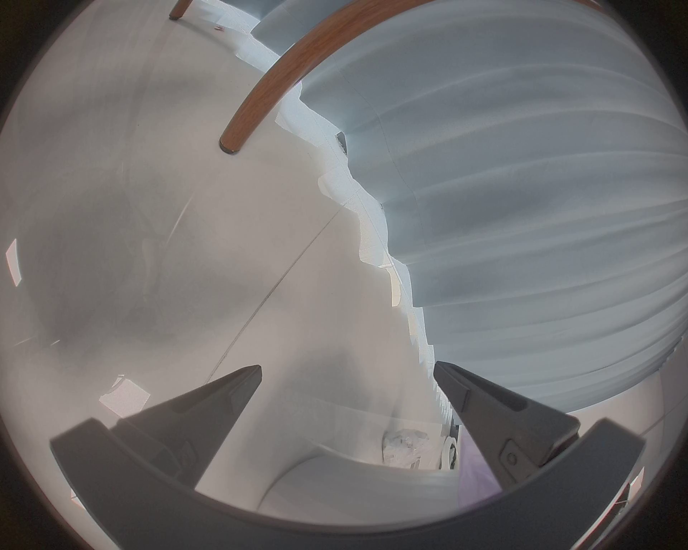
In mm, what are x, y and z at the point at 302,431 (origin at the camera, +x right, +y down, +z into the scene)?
(-51, 196, 188)

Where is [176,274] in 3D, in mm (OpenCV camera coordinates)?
(-139, -1, 122)

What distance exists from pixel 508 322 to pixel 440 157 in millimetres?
559

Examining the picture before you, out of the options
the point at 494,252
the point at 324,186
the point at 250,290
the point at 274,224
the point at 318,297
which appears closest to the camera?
the point at 250,290

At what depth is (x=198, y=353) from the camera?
12.6 centimetres

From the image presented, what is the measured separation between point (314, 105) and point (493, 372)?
1.12 metres

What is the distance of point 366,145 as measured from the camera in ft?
1.05

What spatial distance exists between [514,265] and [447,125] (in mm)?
389

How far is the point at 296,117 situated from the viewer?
0.29 metres

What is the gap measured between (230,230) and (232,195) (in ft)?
0.14

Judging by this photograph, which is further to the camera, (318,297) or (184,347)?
(318,297)

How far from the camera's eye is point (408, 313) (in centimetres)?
59.0

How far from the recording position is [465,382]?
0.209ft

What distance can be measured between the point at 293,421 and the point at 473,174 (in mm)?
524

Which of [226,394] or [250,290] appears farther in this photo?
[250,290]

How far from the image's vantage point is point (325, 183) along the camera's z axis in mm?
326

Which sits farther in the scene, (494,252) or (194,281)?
(494,252)

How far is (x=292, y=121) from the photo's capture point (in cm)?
27.6

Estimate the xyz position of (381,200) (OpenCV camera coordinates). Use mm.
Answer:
(89, -176, 417)

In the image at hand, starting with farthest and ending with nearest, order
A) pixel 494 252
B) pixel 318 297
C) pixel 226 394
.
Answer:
1. pixel 494 252
2. pixel 318 297
3. pixel 226 394

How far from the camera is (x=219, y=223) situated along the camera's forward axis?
0.16 m

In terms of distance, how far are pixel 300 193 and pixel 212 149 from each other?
0.14 metres

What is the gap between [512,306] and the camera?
46.4 cm
